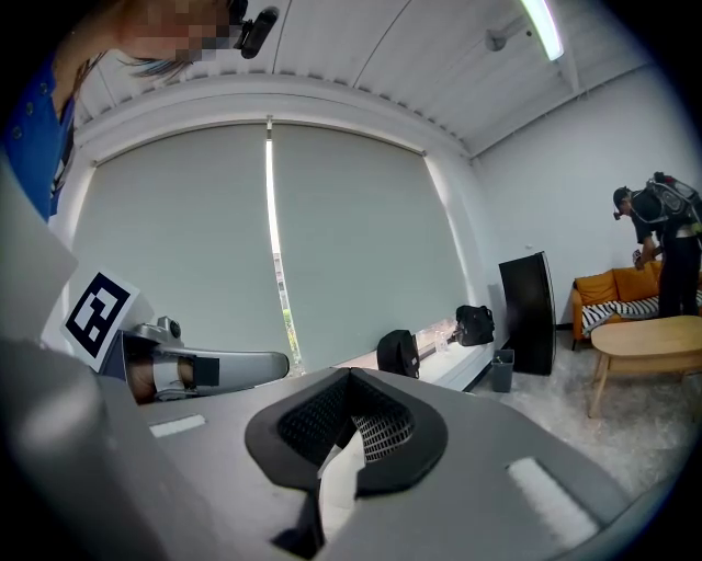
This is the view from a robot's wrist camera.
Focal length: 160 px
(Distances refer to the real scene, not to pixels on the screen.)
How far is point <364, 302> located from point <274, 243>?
650 mm.
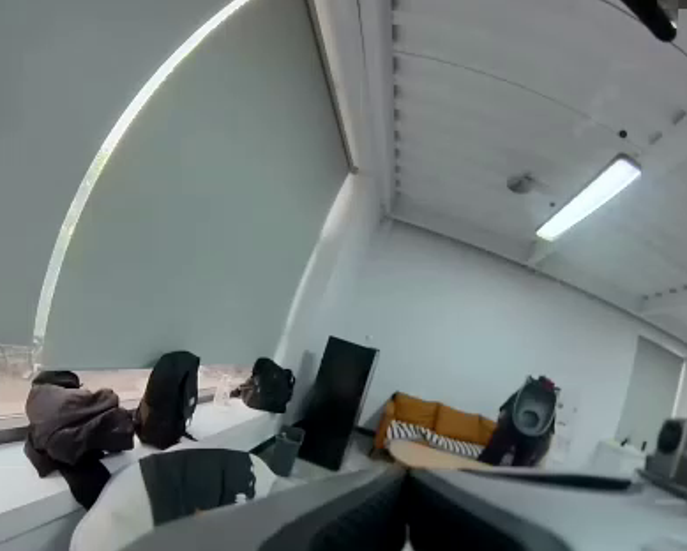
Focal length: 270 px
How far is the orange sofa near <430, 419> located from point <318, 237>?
2272 mm.
